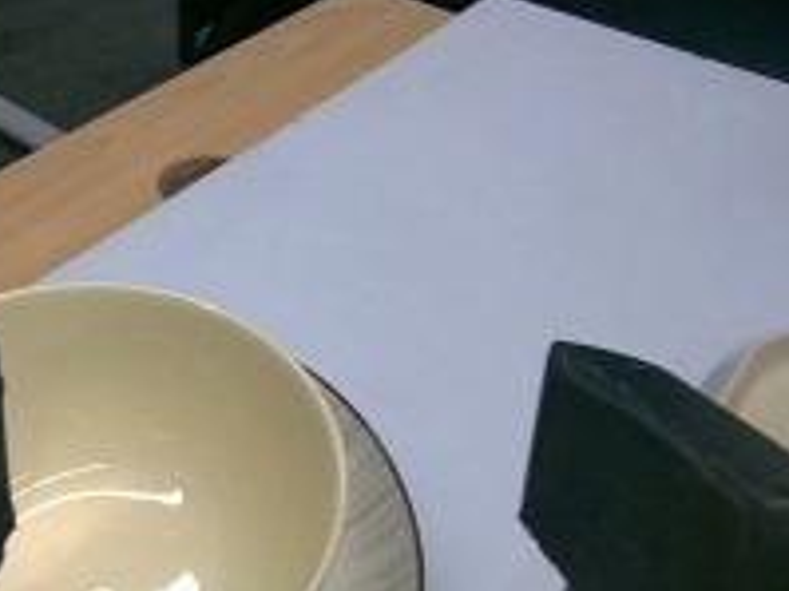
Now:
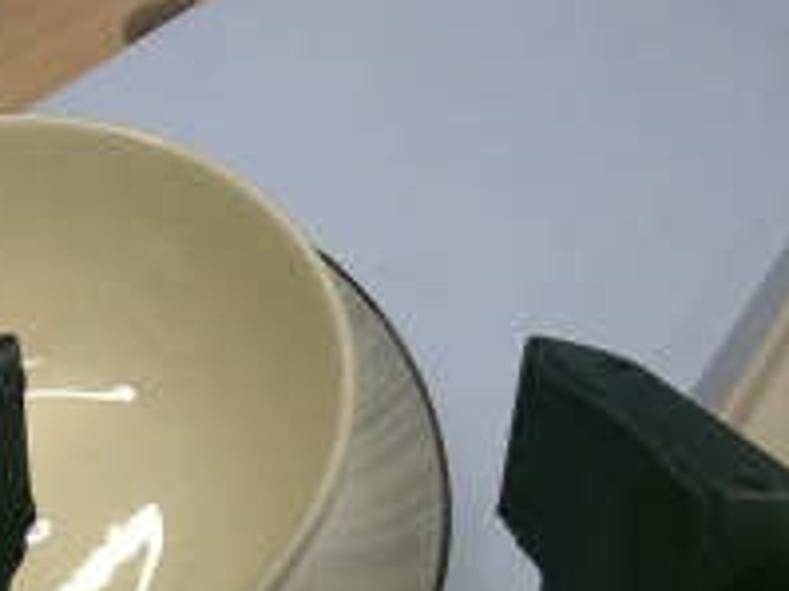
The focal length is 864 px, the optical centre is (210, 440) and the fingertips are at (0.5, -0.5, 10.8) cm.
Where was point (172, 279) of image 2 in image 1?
[210, 405]
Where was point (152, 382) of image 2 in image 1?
[193, 485]
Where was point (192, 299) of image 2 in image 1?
[225, 420]
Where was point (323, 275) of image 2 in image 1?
[320, 401]
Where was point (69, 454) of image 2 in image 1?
[124, 539]
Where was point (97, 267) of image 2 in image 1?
[151, 395]
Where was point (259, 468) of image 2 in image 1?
[276, 550]
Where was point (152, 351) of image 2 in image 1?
[193, 460]
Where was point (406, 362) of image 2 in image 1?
[390, 469]
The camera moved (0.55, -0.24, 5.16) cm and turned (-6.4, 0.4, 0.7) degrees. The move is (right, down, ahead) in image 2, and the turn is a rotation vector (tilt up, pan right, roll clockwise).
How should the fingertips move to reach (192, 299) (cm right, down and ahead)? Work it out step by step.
In image 1: (225, 420)
Lens distortion: small
Without the rotation = (225, 420) rotated by (6.4, -0.4, -0.7) degrees = (218, 323)
Shift in x = 218 − 192 = 26 px
Pixels from centre = 218 − 210 = 8 px
Depth = (focal length × move right − pixels from centre × move ahead) ÷ shift = (864 × 0.55 − 8 × 5.16) ÷ 26 = (475.2 − 41.28) ÷ 26 = 433.92 ÷ 26 = 16.7 cm
Right of the camera = (x − centre x) × depth ÷ focal length = (192 − 210) × 16.7 ÷ 864 = -0.3 cm
Down from the camera = (y − centre y) × depth ÷ focal length = (299 − 440) × 16.7 ÷ 864 = -2.7 cm
From the fingertips = (right, down, depth) − fingertips = (-0.3, -2.7, 16.7) − (0.5, -0.5, 10.8) = (-0.8, -2.2, 5.9) cm
Between the fingers? no
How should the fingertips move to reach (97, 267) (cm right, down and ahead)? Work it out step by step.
In image 1: (151, 395)
Lens distortion: small
Without the rotation = (151, 395) rotated by (6.4, -0.4, -0.7) degrees = (143, 298)
Shift in x = 143 − 97 = 46 px
Pixels from centre = 143 − 210 = -67 px
Depth = (focal length × move right − pixels from centre × move ahead) ÷ shift = (864 × 0.55 − (-67) × 5.16) ÷ 46 = (475.2 − (-345.72)) ÷ 46 = 820.92 ÷ 46 = 17.8 cm
Right of the camera = (x − centre x) × depth ÷ focal length = (97 − 210) × 17.8 ÷ 864 = -2.3 cm
Down from the camera = (y − centre y) × depth ÷ focal length = (267 − 440) × 17.8 ÷ 864 = -3.6 cm
From the fingertips = (right, down, depth) − fingertips = (-2.3, -3.6, 17.8) − (0.5, -0.5, 10.8) = (-2.8, -3.1, 7.0) cm
Between the fingers? no
